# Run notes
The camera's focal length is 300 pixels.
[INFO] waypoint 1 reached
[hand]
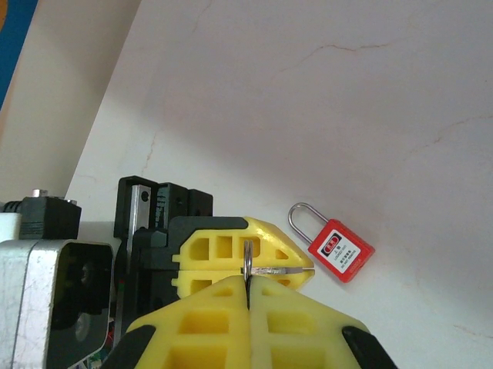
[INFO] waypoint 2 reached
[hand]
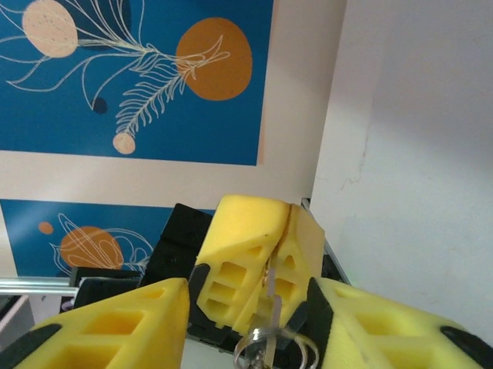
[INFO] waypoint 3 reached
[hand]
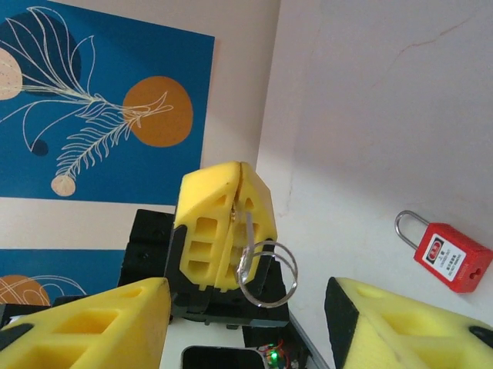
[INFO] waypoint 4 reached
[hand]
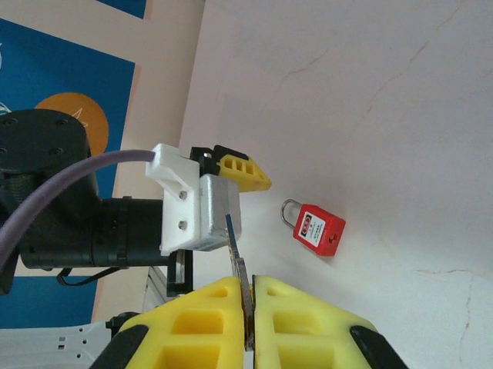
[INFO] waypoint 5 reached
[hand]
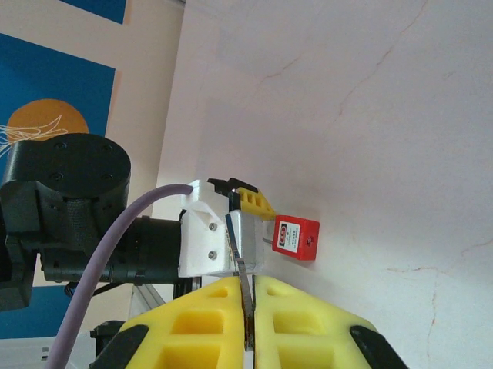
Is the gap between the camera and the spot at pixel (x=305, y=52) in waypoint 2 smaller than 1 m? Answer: yes
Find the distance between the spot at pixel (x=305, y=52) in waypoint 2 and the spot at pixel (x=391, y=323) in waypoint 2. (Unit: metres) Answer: It comes to 0.632 m.
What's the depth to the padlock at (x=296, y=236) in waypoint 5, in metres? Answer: 0.293 m, roughly.
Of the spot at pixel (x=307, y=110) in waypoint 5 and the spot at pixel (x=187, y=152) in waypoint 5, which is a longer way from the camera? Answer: The spot at pixel (x=187, y=152) in waypoint 5 is further.
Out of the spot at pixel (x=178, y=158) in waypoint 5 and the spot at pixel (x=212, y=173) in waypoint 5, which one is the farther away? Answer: The spot at pixel (x=178, y=158) in waypoint 5 is the more distant one.
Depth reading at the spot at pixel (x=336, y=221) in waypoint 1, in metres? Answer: I'd estimate 0.280 m.
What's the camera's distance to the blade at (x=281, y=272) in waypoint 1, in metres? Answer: 0.140 m.
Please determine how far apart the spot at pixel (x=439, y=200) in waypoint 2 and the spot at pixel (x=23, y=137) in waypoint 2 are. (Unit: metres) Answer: approx 0.794 m
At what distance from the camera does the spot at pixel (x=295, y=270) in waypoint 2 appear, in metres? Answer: Looks like 0.112 m.
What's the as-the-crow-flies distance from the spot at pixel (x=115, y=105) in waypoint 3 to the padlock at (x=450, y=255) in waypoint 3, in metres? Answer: Around 0.666 m, point to point.
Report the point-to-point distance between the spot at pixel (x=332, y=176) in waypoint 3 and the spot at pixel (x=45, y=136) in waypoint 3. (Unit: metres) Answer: I'd say 0.605 m.
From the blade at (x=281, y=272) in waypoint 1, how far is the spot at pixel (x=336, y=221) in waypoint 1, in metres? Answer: Roughly 0.155 m in a straight line.
